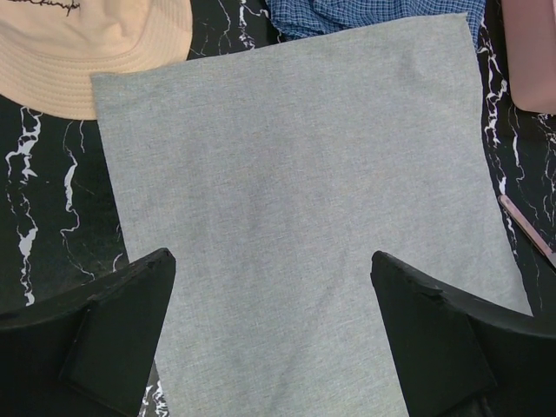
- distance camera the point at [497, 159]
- Around 50.3 centimetres.
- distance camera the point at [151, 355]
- Around 11.9 centimetres.
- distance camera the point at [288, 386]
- Around 37.7 centimetres.
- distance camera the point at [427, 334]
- Around 9.7 centimetres.
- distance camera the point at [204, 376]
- Around 35.6 centimetres.
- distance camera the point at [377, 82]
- Around 45.7 centimetres.
